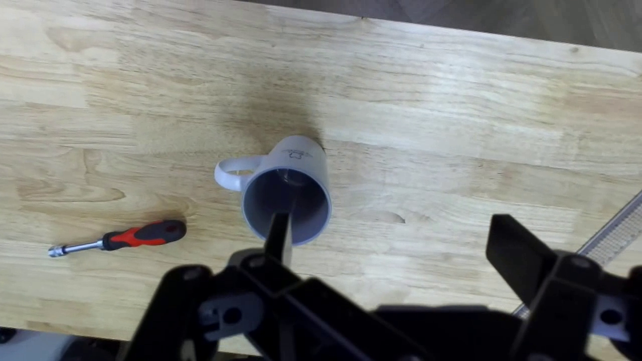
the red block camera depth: Not in frame.
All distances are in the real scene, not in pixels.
Euclidean distance point 167,188 to point 353,104: 26.3 cm.
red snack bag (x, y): Red snack bag not found.
point 121,318 camera depth: 57.9 cm.
